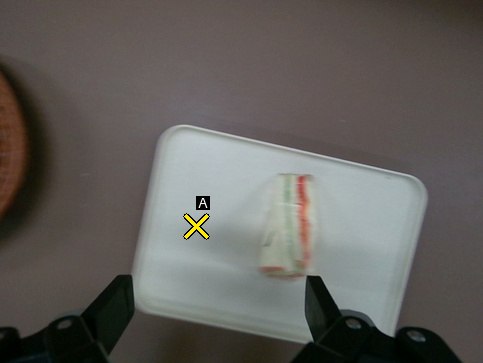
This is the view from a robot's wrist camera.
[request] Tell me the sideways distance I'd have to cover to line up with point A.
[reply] left by 5.2 cm
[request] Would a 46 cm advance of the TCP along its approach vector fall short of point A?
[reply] nope
